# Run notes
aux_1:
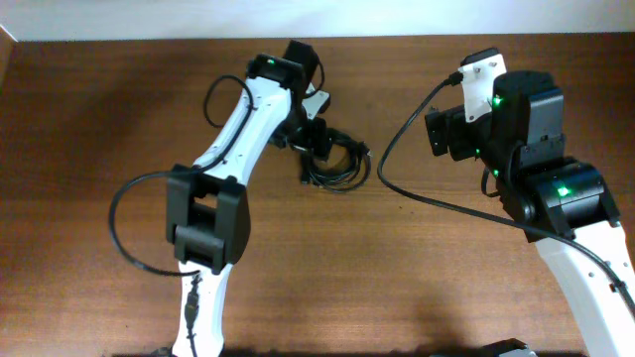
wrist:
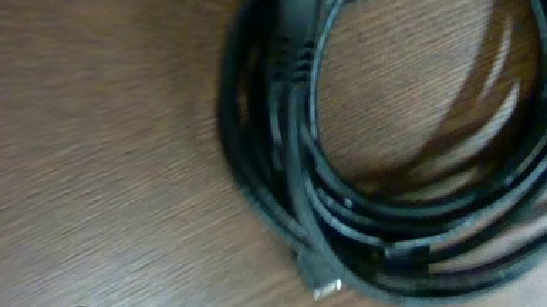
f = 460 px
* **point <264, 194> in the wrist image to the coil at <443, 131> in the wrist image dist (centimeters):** 6.8
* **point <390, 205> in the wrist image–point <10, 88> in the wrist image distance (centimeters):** 13.0
